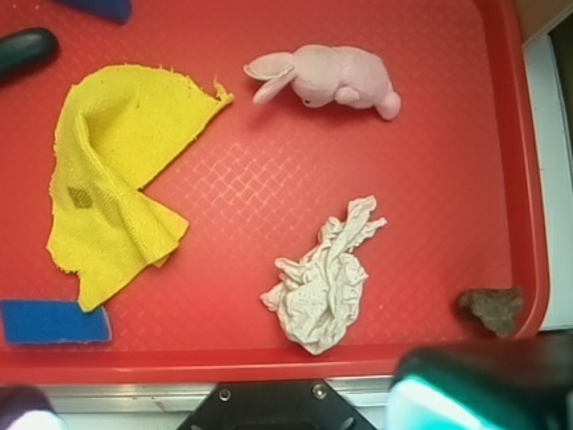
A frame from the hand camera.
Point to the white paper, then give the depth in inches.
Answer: [323, 284], 11 inches
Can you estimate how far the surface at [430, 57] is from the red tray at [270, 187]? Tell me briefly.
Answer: It comes to 6 inches.
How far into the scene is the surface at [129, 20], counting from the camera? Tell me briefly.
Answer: The camera is 12 inches from the surface at [129, 20].
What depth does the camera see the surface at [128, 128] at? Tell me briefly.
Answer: It's about 12 inches away.
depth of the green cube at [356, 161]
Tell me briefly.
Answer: I can't spot any green cube.
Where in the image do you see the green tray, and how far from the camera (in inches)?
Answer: I don't see any green tray in this image.
